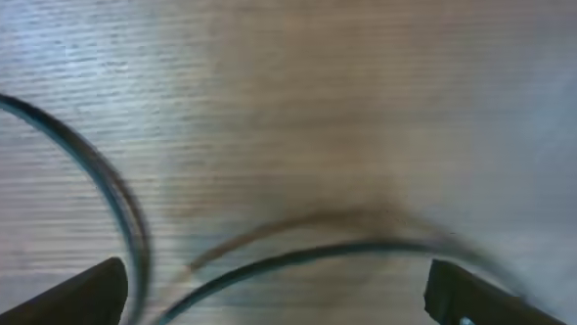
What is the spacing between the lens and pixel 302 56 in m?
0.097

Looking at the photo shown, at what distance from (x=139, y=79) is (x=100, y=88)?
1.4 centimetres

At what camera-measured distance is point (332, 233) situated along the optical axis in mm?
112

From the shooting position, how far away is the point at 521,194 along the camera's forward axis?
0.105 meters

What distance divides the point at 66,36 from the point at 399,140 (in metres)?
0.111

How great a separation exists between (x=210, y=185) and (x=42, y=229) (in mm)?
68

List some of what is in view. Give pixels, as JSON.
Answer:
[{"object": "blurred strand", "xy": [294, 257]}]

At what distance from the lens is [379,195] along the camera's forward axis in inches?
4.23

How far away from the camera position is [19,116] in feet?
0.345

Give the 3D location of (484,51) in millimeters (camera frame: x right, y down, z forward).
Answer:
(58, -33, 95)

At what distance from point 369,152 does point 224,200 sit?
52 mm

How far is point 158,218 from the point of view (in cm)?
11.3

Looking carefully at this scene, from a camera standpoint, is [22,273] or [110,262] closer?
[110,262]

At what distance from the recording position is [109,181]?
0.361 feet

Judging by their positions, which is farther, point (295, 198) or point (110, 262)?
point (295, 198)

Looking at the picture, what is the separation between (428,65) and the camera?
0.315 feet

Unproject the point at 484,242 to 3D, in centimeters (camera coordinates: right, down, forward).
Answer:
(6.8, 2.7, 11.0)
